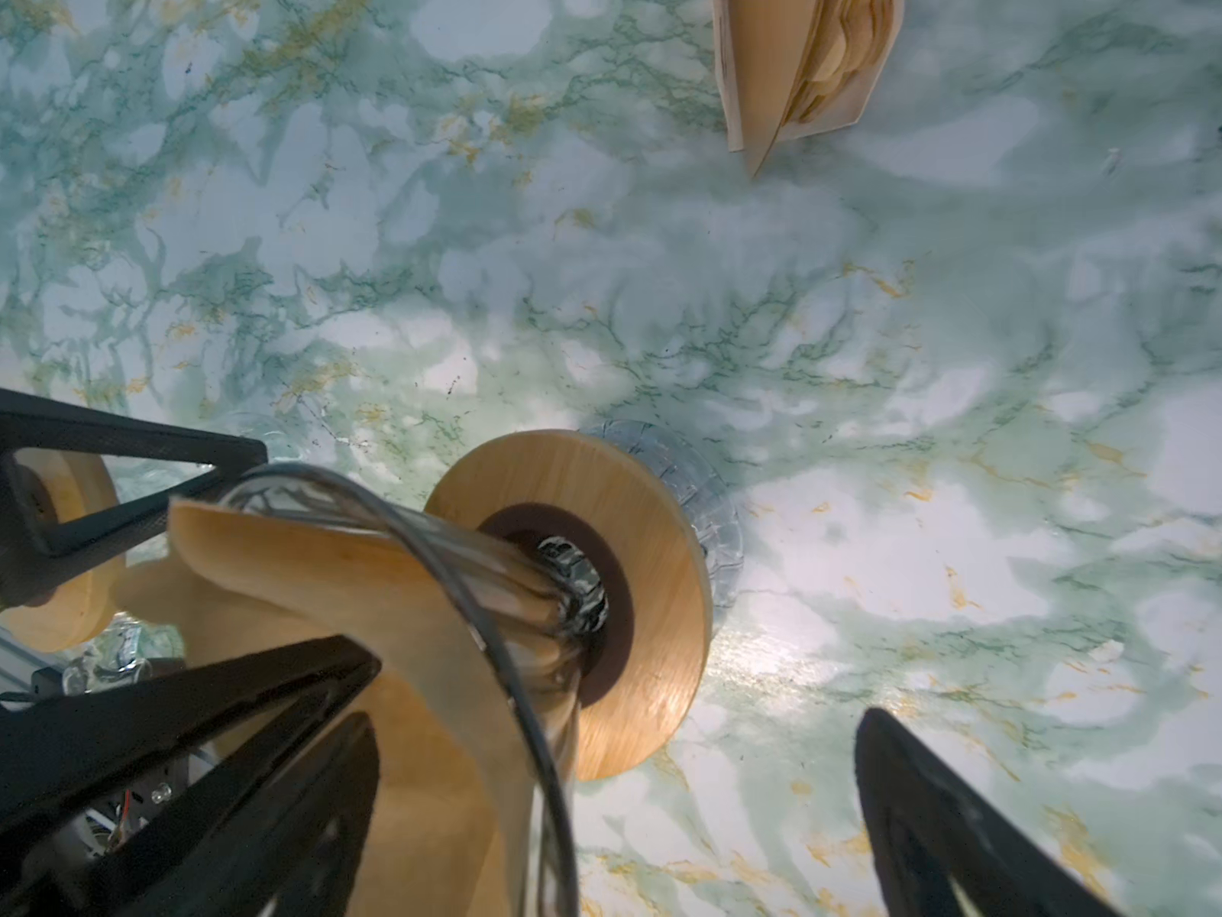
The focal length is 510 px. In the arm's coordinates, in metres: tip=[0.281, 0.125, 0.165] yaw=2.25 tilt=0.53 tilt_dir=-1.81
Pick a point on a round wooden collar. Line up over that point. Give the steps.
Round wooden collar: pixel (550, 475)
Where the gripper would land: (610, 737)
Gap right in the picture ~ -0.035 m
Gap up in the picture ~ 0.039 m
Picture right, in the arm's axes = (cos(yaw), sin(yaw)) = (cos(2.25), sin(2.25)) = (-0.628, 0.778)
Picture up, in the arm's axes = (-sin(yaw), cos(yaw)) = (-0.778, -0.628)
Move = gap right * picture right + gap up * picture up = -0.035 * (-0.628, 0.778) + 0.039 * (-0.778, -0.628) = (-0.008, -0.052) m
Goal = tip + move = (0.281, 0.125) + (-0.008, -0.052) = (0.273, 0.073) m
Length of the move = sqrt((-0.008)**2 + (-0.052)**2) = 0.053 m
Lined up before the move (within 0.02 m)? 0.053 >= 0.02, so no
